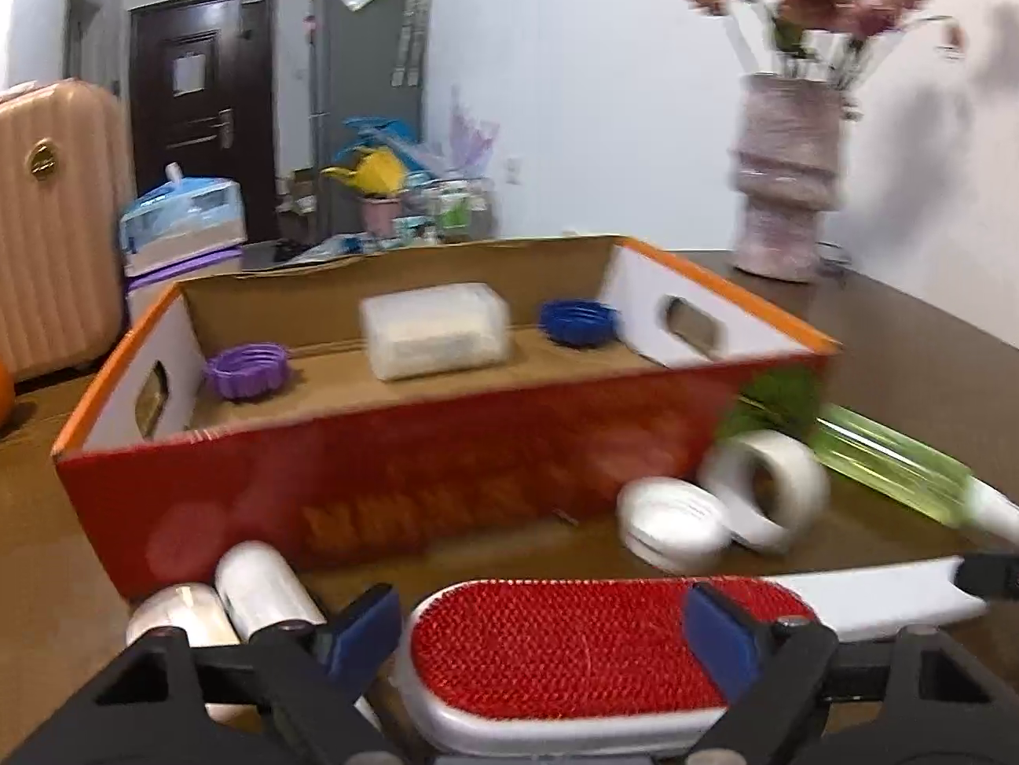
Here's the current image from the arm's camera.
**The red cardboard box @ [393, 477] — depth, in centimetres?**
20.1 centimetres

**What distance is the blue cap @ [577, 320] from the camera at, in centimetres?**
40.9 centimetres

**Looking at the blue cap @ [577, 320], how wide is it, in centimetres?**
5.6 centimetres

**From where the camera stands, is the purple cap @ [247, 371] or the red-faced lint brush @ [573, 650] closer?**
The red-faced lint brush

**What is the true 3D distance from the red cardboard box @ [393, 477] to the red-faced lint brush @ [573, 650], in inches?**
4.0 inches

